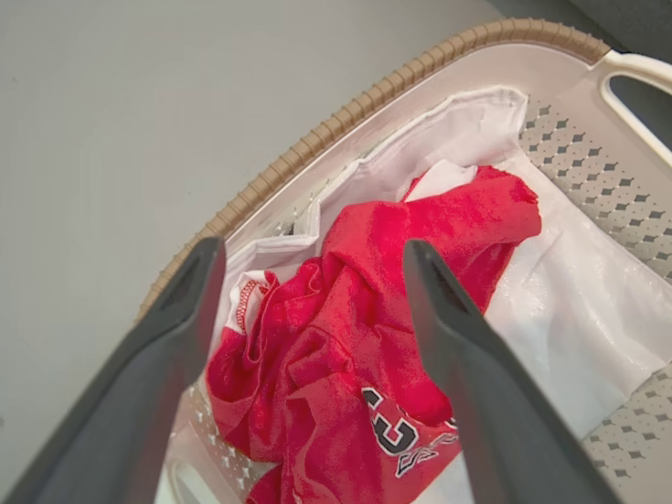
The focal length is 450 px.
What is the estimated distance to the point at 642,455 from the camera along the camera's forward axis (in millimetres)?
230

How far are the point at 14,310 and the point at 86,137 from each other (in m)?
0.14

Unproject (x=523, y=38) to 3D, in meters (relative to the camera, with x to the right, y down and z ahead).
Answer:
(0.098, -0.112, 0.236)

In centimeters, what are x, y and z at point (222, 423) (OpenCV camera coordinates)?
(-5.3, 8.1, 21.2)

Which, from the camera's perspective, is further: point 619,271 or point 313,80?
point 313,80

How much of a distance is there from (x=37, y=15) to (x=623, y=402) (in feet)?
1.67

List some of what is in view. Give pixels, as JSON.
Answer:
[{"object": "lettered garment", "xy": [357, 345]}]

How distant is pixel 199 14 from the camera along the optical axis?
37.2 cm

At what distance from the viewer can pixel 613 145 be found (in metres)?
0.25

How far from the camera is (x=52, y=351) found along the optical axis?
1.011 ft

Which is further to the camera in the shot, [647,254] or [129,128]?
[129,128]

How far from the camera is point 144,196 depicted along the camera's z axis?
0.34 metres

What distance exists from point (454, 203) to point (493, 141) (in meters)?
0.07

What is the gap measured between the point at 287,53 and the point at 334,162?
18.6 cm

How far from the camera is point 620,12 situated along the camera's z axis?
306mm

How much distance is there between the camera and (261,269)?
9.32 inches

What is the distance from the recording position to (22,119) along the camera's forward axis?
0.33 meters

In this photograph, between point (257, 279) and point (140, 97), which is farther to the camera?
point (140, 97)
